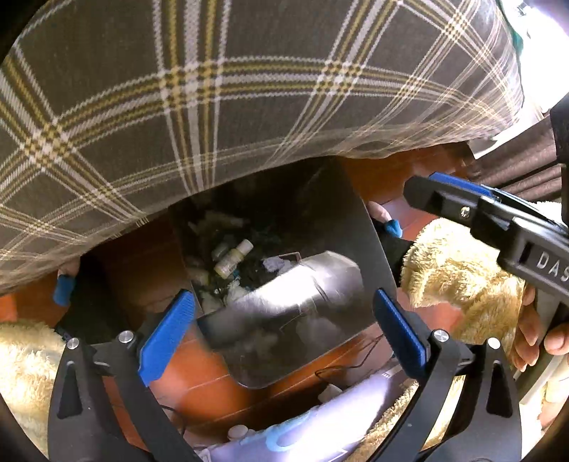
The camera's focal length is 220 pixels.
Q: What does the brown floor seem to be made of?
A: Wood or wood-look boards
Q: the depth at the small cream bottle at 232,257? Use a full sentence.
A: The small cream bottle at 232,257 appears at a camera distance of 13.9 inches.
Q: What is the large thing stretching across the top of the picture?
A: It is a piece of furniture or bedding covered in dark plaid fabric.
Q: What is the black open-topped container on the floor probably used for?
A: Holding rubbish
